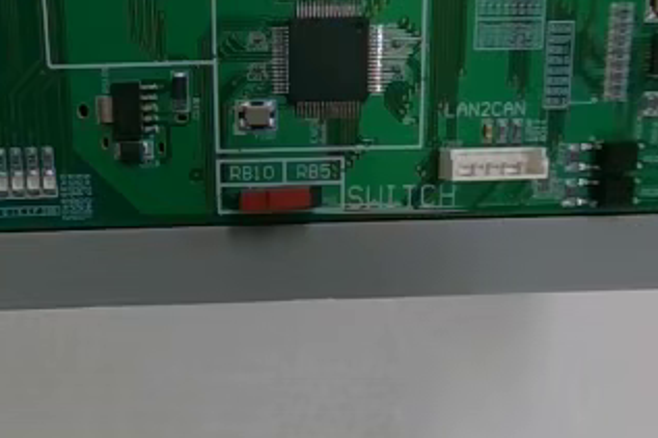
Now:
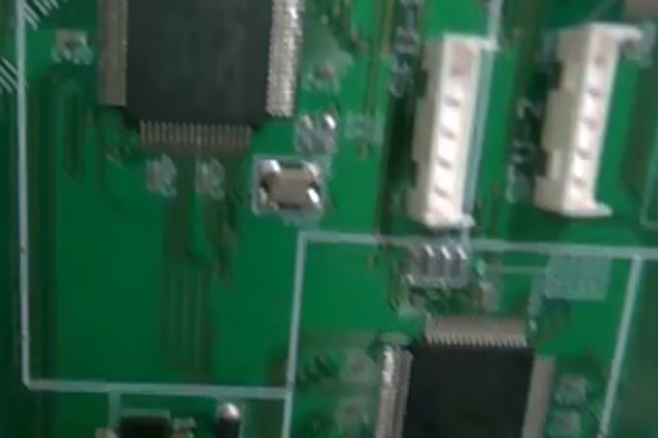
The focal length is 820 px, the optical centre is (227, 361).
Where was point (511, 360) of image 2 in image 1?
[352, 25]
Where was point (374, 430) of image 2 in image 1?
[272, 84]
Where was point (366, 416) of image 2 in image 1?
[266, 74]
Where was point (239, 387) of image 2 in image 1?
[183, 60]
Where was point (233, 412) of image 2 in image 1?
[180, 75]
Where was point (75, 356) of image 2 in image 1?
[79, 45]
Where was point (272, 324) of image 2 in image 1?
[199, 14]
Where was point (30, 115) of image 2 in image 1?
out of view
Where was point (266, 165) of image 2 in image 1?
out of view
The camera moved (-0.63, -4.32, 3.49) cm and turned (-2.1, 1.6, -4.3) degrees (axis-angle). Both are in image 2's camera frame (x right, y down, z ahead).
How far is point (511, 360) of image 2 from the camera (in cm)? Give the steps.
Same point in image 1: (352, 25)
Lens distortion: small
With the camera's turn undone = (352, 25) rotated by (2.1, -1.6, 4.3) degrees = (357, 1)
Shift in y = 1 - 360 = -359 px
Pixels from centre = 1 - 361 = -360 px
Depth = (focal length × move down - pixels from centre × move ahead) / shift = (820 × (-4.32) - (-360) × 3.49) / (-359) = (-3542.4 - (-1256.4)) / (-359) = -2286 / (-359) = 6.4 cm
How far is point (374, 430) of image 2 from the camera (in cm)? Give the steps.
Same point in image 1: (272, 84)
Lens distortion: small
With the camera's turn undone = (272, 84) rotated by (2.1, -1.6, 4.3) degrees = (272, 54)
Shift in y = 54 - 430 = -376 px
Pixels from centre = 54 - 361 = -307 px
Depth = (focal length × move down - pixels from centre × move ahead) / shift = (820 × (-4.32) - (-307) × 3.49) / (-376) = (-3542.4 - (-1071.43)) / (-376) = -2470.97 / (-376) = 6.6 cm
